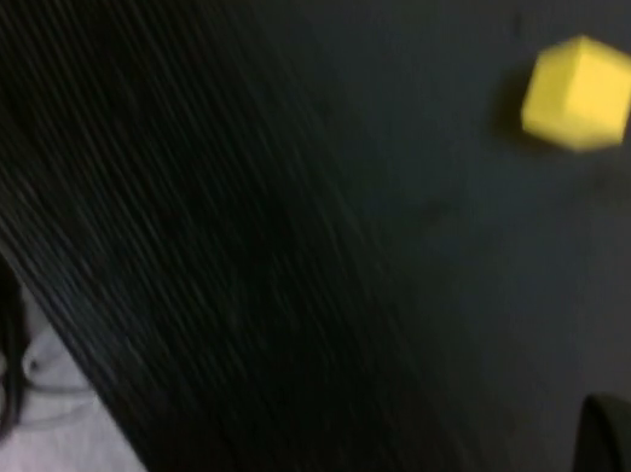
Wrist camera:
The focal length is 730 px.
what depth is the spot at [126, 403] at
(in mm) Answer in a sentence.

In camera coordinates, the spot at [126, 403] has a depth of 304 mm.

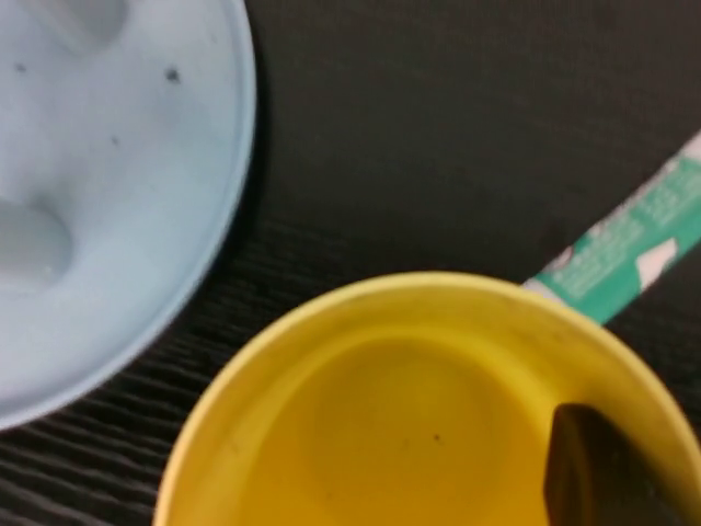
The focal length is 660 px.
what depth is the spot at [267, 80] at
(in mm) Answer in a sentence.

In camera coordinates, the spot at [267, 80] has a depth of 209 mm.

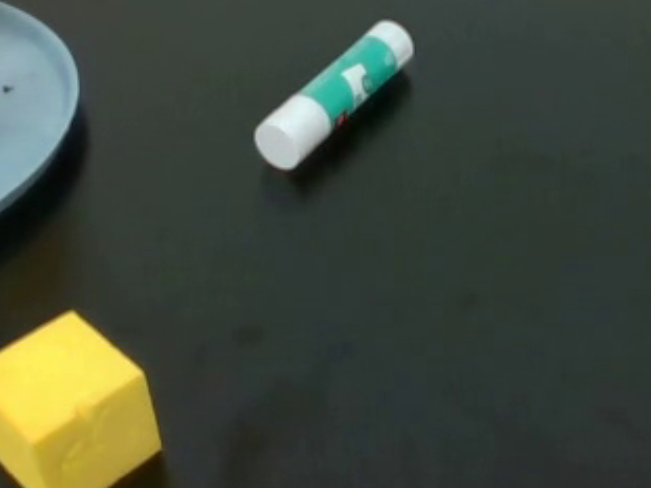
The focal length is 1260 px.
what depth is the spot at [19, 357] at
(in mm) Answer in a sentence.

In camera coordinates, the spot at [19, 357] has a depth of 350 mm.

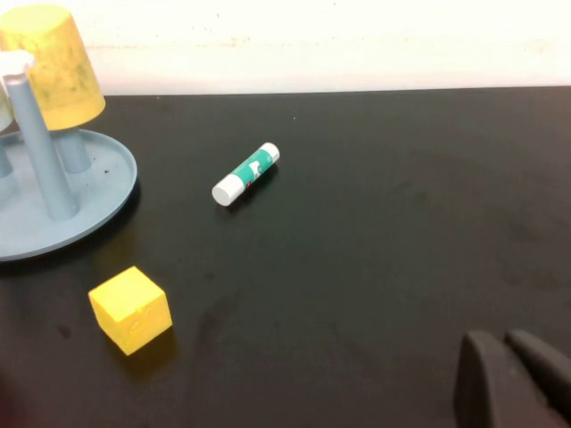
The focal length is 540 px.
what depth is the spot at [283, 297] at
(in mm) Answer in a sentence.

In camera coordinates, the spot at [283, 297] has a depth of 379 mm.

